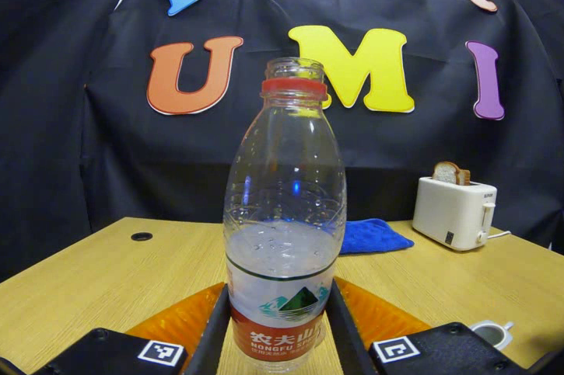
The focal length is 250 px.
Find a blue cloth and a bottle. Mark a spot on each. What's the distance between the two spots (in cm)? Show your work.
Blue cloth: at (370, 236), depth ~ 47.3 cm
Bottle: at (284, 199), depth ~ 9.4 cm
Offset in the image plane ~ 21.5 cm
Depth offset = 47.3 - 9.4 = 37.9 cm
Distance = sqrt(offset in the image plane**2 + depth offset**2) = sqrt(21.5**2 + 37.9**2) = 43.6 cm
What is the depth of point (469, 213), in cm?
37.0
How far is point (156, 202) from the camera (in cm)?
62.7
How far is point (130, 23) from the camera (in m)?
0.57
